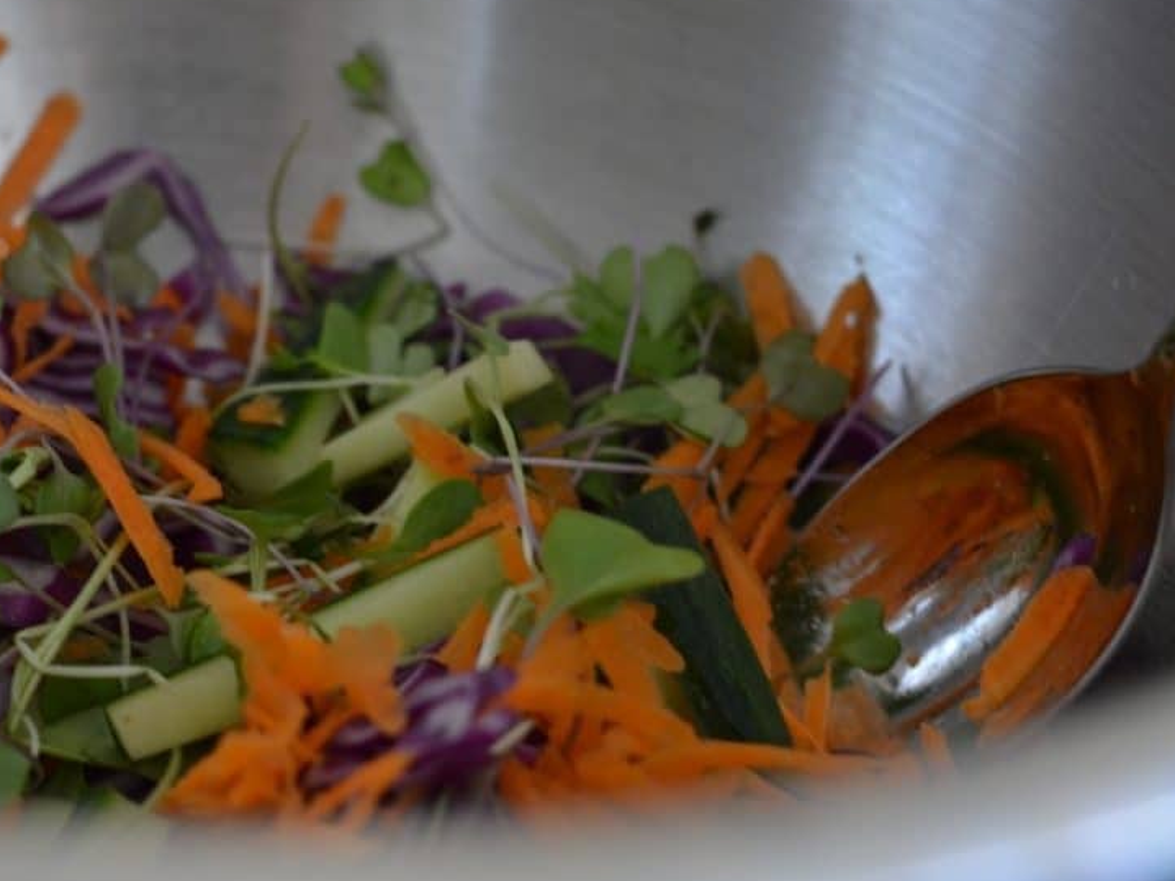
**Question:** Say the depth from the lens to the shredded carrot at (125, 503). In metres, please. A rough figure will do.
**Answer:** Roughly 0.35 m from the viewpoint.

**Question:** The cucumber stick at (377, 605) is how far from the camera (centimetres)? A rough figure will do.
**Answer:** It's 35 cm away.

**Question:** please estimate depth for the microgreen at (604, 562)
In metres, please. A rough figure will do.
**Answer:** Roughly 0.33 m.

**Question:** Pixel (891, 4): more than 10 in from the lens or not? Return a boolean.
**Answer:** True

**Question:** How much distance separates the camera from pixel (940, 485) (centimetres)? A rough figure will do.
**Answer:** I'd say 38 cm.

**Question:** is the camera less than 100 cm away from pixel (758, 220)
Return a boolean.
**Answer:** True

